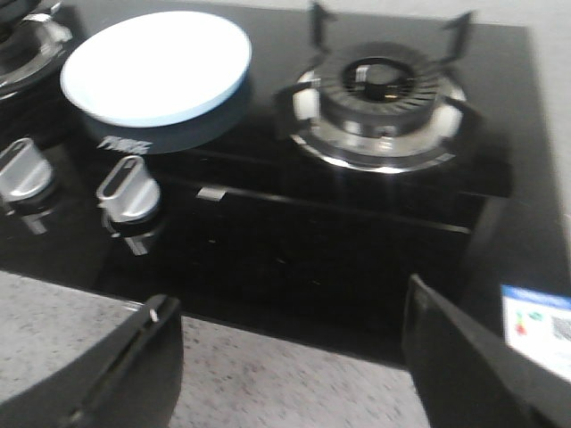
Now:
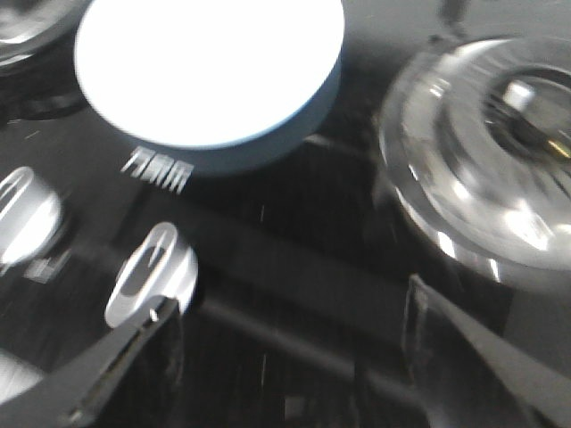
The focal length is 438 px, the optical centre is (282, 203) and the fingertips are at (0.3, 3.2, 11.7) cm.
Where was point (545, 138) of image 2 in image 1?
[383, 94]
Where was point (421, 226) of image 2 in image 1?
[313, 153]
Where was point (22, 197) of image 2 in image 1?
[24, 156]
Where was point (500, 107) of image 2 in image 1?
[355, 86]
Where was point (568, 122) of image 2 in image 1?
[393, 79]
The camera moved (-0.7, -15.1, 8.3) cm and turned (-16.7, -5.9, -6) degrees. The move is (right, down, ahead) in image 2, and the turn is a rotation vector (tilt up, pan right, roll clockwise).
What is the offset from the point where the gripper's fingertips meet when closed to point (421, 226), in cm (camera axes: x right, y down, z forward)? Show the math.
Same point in image 1: (313, 153)
Lens distortion: small
Corrected for the turn = (313, 153) rotated by (16.7, 5.9, 6) degrees = (376, 20)
Disparity in y = 20 - 226 = -206 px
Pixels from centre = 20 - 203 = -183 px
Depth = (focal length * move down - pixels from centre * move ahead) / disparity = (438 * (-15.1) - (-183) * 8.3) / (-206) = (-6613.8 - (-1518.9)) / (-206) = -5094.9 / (-206) = 24.7 cm
Right of the camera = (x - centre x) * depth / focal length = (421 - 282) * 24.7 / 438 = 7.8 cm
Down from the camera = (y - centre y) * depth / focal length = (226 - 203) * 24.7 / 438 = 1.3 cm
From the fingertips = (right, down, depth) - fingertips = (7.8, 1.3, 24.7) - (0.3, 3.2, 11.7) = (7.5, -1.9, 13.0) cm
Between the fingers? no
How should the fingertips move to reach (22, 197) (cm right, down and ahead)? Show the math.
Same point in image 1: (24, 156)
Lens distortion: small
Corrected for the turn = (24, 156) rotated by (16.7, 5.9, 6) degrees = (76, -1)
Disparity in y = -1 - 197 = -198 px
Pixels from centre = -1 - 203 = -204 px
Depth = (focal length * move down - pixels from centre * move ahead) / disparity = (438 * (-15.1) - (-204) * 8.3) / (-198) = (-6613.8 - (-1693.2)) / (-198) = -4920.6 / (-198) = 24.9 cm
Right of the camera ~ -14.6 cm
Down from the camera ~ -0.3 cm
From the fingertips = (right, down, depth) - fingertips = (-14.6, -0.3, 24.9) - (0.3, 3.2, 11.7) = (-14.9, -3.5, 13.2) cm
Between the fingers? no
